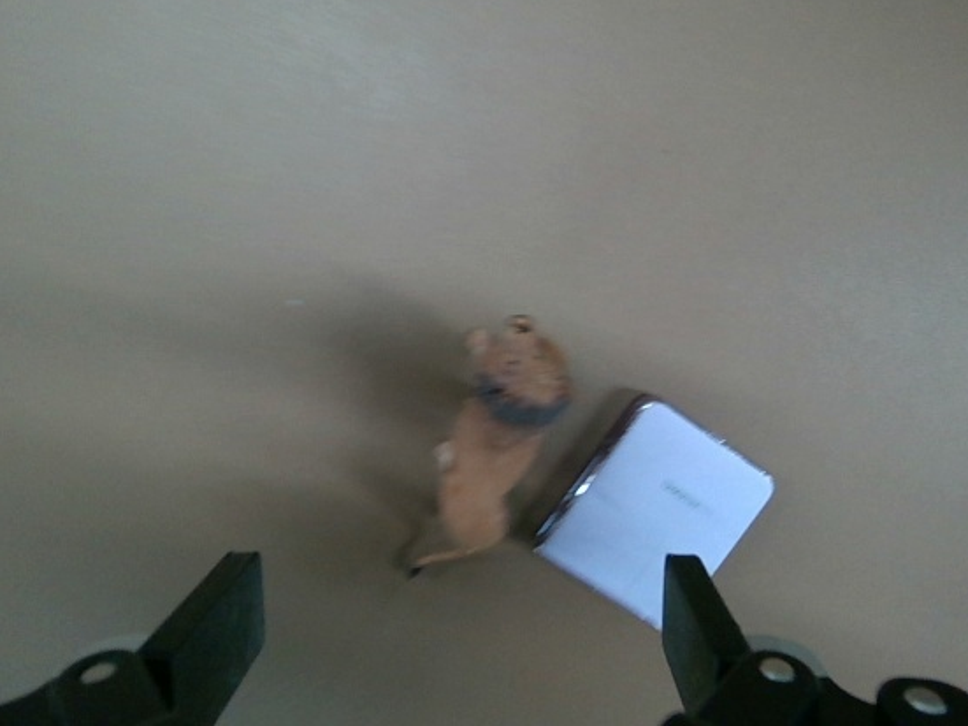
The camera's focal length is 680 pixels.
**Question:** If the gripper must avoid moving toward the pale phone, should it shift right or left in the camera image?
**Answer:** Left.

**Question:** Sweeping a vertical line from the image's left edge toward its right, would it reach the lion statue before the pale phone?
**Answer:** Yes.

